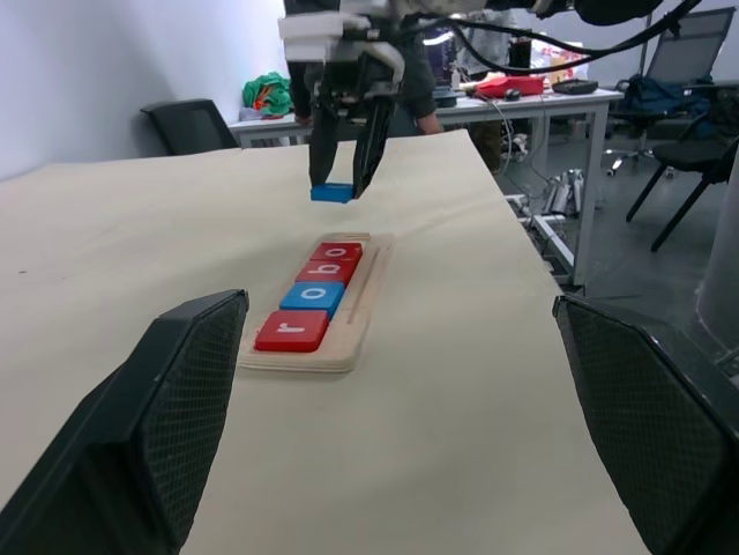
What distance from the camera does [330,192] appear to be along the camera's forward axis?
0.35 metres

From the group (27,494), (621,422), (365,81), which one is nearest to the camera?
(27,494)

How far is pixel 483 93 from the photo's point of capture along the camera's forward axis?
4.710 feet

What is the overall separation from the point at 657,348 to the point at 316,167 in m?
0.30

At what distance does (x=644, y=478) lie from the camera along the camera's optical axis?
0.07 metres

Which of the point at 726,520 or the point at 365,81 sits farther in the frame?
the point at 365,81

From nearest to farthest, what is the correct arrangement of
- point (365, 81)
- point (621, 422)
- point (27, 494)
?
1. point (27, 494)
2. point (621, 422)
3. point (365, 81)

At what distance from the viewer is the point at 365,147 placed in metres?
0.32

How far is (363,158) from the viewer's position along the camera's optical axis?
0.33 metres

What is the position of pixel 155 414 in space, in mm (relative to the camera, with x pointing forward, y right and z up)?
(60, -28, -18)

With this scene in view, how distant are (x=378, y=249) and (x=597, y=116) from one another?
4.468 feet

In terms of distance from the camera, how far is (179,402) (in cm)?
6.6

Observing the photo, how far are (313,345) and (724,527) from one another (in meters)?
0.16

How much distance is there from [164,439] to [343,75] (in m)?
0.28

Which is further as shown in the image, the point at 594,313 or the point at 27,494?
the point at 594,313

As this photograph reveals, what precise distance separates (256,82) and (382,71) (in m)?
1.42

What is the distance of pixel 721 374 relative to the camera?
64 millimetres

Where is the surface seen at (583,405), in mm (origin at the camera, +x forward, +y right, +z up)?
(92, 44, -25)

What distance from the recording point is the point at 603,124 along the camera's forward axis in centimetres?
138.2

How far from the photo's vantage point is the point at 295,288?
255 millimetres

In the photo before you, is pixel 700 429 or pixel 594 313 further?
pixel 594 313

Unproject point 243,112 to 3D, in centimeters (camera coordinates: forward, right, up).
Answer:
(153.9, -42.2, 57.3)
